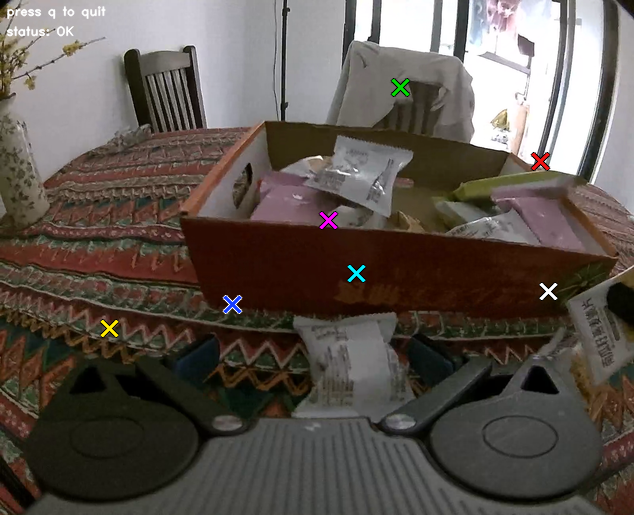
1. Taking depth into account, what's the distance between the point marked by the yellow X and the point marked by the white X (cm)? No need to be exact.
32cm
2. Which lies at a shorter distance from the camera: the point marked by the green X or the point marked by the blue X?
The point marked by the blue X
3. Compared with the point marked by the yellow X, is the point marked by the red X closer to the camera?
No
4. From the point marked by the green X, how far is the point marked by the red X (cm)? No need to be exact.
179cm
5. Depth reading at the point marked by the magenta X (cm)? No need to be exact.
19cm
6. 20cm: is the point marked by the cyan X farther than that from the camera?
No
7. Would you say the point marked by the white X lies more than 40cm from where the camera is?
No
